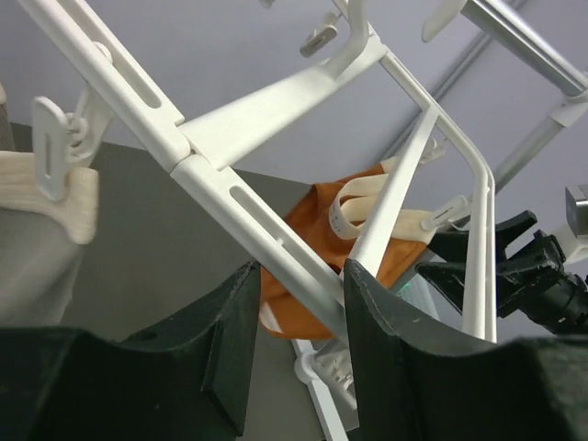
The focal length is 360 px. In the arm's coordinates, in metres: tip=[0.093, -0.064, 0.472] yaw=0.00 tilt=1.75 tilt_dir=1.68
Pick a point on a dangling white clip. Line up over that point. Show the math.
Dangling white clip: at (325, 34)
Spot straight below the gripper: (298, 269)
Error right in the image ≈ -0.009 m (measured in the arm's xy plane; from this camera angle, the point appears right of the landing spot)
Error up in the image ≈ 0.212 m
Image right, in the arm's axes = (cos(yaw), sin(yaw)) = (cos(0.00), sin(0.00)) = (1.000, 0.000)
Image up, in the arm's axes = (-sin(yaw), cos(yaw)) = (0.000, 1.000)
Move = error right * image right + error up * image up = -0.009 * (1.000, 0.000) + 0.212 * (0.000, 1.000) = (-0.009, 0.212) m
Goal = tip + move = (0.093, -0.064) + (-0.009, 0.212) = (0.084, 0.148) m
Length of the move = sqrt((-0.009)^2 + 0.212^2) = 0.212 m
Lined up before moving (within 0.02 m)? 0.212 >= 0.02, so no
